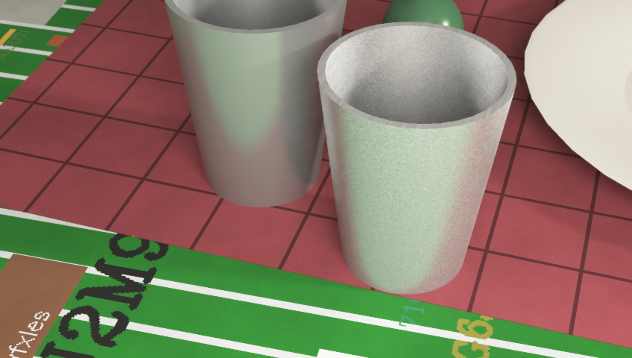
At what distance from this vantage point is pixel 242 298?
0.418 metres

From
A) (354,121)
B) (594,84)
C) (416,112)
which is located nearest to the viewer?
(354,121)

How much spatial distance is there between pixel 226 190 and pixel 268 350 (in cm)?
9.2

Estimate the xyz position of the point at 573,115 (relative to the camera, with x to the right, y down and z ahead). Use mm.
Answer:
(123, -30, 494)

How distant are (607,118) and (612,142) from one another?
2.4 centimetres

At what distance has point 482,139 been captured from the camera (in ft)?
1.212

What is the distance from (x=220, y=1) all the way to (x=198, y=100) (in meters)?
0.053

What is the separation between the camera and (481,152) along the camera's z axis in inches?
14.76

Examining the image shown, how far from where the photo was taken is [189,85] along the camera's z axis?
0.432m

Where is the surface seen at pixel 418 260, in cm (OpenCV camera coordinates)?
(4.0, 3.2, 40.5)

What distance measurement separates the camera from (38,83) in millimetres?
541

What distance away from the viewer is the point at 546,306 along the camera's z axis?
0.414 metres

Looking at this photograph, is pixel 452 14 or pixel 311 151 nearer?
pixel 311 151

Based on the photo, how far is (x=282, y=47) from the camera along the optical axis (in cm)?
40.2

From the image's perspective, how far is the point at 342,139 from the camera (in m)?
0.377

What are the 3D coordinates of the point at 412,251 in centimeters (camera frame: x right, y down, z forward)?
(3.7, 2.8, 40.1)

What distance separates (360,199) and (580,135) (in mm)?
141

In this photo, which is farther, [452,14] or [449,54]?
[452,14]

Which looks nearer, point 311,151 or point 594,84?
point 311,151

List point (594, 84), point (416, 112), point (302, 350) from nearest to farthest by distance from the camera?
point (302, 350)
point (416, 112)
point (594, 84)

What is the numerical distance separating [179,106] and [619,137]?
0.709 feet

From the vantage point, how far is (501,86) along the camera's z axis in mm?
390

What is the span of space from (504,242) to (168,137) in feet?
0.560
